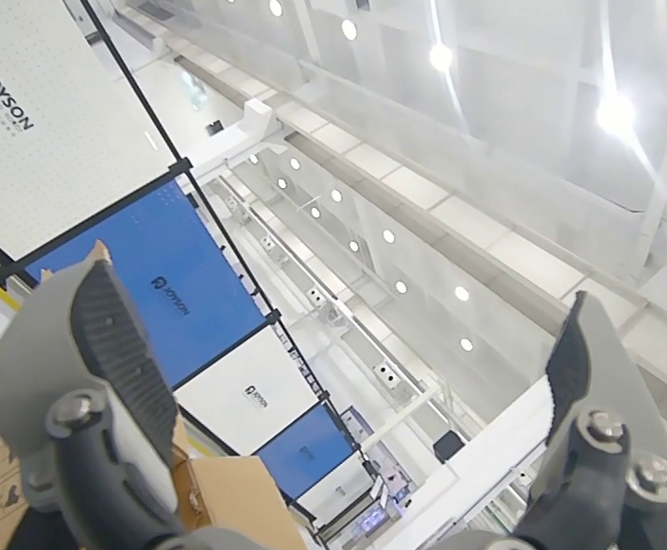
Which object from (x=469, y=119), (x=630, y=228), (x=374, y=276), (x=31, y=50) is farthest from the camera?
(x=374, y=276)

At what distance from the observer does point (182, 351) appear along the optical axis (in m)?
3.366

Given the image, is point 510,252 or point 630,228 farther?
point 510,252

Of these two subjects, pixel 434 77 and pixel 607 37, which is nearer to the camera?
pixel 607 37

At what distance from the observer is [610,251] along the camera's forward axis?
6.736 m

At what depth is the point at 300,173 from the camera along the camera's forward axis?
10.068 metres

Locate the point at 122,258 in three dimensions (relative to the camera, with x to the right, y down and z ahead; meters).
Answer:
(-1.267, -0.100, 2.720)

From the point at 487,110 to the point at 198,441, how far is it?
6.166 m

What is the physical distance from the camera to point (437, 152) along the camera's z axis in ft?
26.418

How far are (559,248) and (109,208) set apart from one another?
6831 millimetres

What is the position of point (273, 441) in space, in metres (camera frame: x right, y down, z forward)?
(-0.617, 1.733, 4.690)

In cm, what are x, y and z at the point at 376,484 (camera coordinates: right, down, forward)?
(63.3, 306.7, 656.6)

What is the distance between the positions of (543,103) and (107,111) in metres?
5.856

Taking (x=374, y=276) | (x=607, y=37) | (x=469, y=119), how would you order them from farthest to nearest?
1. (x=374, y=276)
2. (x=469, y=119)
3. (x=607, y=37)

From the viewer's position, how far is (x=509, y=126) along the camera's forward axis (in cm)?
682.7

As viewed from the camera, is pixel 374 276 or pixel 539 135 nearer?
pixel 539 135

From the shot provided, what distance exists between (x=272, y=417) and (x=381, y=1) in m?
6.529

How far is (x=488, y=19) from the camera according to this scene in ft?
19.407

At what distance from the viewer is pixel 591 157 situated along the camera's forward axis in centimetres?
611.2

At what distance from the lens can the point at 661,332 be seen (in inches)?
252.41

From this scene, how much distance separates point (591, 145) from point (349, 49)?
4821 millimetres

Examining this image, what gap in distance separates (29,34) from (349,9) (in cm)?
695.1

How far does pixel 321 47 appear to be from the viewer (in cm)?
872.8
